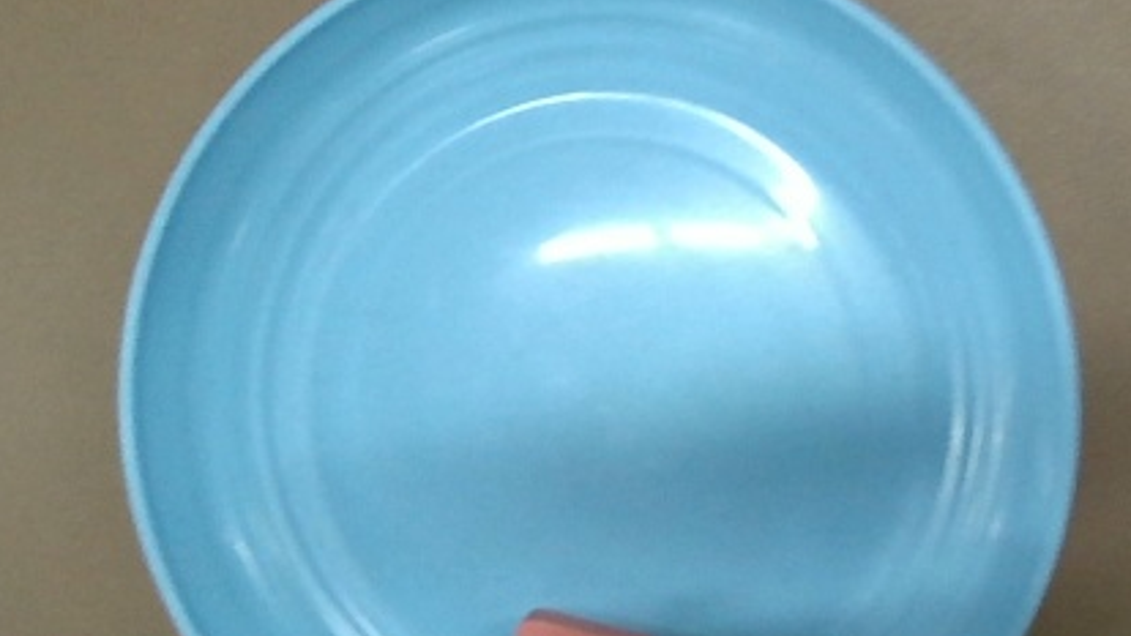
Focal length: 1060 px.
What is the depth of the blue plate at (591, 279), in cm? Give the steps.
True size: about 19.5 cm
Edge pixels: (158, 210), (1044, 584)
Apparent size = sqrt((1044 - 158)^2 + (584 - 210)^2) = 962 px
Distance = focal length * true size / apparent size = 1060 * 19.5 / 962 = 21.5 cm
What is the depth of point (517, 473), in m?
0.236
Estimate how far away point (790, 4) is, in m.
0.213
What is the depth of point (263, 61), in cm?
21.0
